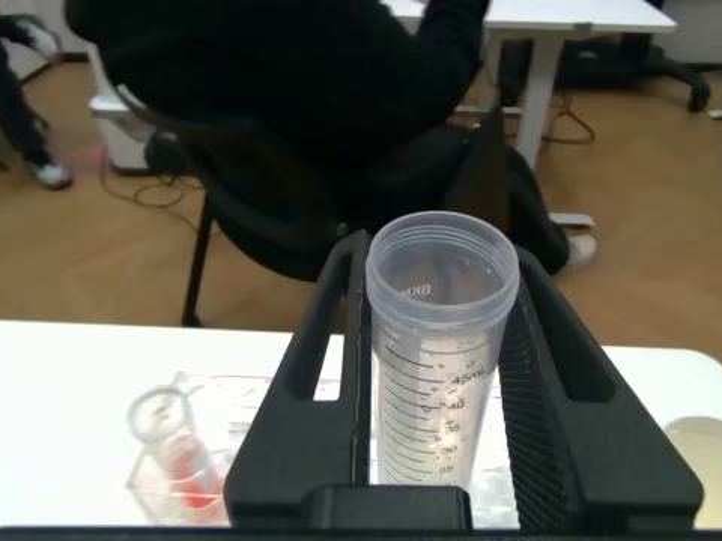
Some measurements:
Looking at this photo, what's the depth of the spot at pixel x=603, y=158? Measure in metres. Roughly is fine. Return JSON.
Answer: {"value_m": 2.1}
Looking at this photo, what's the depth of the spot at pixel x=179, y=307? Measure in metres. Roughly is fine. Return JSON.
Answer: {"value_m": 1.5}
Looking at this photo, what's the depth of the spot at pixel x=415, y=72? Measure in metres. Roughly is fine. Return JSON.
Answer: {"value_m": 0.7}
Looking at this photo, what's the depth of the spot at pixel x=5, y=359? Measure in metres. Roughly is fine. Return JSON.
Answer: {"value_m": 0.4}
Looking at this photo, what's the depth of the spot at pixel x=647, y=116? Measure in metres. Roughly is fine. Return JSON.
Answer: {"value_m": 2.4}
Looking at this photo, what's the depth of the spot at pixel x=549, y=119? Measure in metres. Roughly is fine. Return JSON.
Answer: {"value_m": 2.4}
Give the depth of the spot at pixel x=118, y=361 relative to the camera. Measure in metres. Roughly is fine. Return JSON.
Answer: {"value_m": 0.4}
